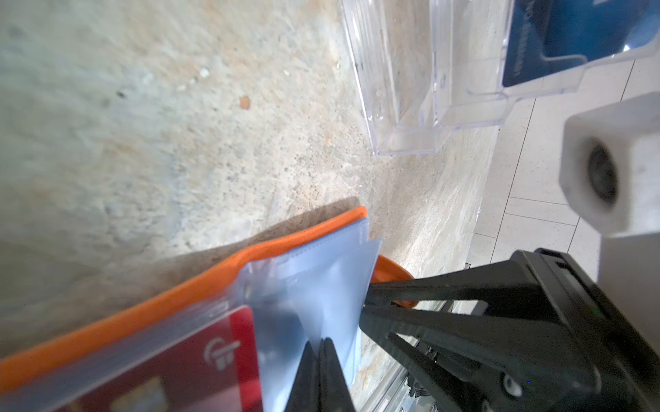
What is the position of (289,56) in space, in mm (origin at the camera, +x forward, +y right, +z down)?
(75, -9, -50)

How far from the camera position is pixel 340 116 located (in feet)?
0.332

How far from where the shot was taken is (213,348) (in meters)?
0.063

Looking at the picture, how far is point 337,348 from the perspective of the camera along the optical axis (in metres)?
0.108

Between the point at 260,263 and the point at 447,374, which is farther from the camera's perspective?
the point at 447,374

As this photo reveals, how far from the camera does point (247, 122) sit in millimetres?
70

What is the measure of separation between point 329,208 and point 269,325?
0.173 feet

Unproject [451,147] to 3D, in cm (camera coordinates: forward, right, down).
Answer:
(24.6, 14.3, -7.2)

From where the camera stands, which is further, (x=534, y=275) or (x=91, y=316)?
(x=534, y=275)

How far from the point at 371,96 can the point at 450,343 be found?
0.112 meters

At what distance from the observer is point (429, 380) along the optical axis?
0.114 m

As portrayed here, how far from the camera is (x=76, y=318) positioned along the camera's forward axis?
5.0 cm

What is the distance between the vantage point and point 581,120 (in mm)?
71

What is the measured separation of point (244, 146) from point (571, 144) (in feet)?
0.351

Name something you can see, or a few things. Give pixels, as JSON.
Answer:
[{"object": "clear acrylic rack", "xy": [411, 106]}]

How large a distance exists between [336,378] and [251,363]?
27 mm

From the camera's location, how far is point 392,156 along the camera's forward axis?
14.8 cm
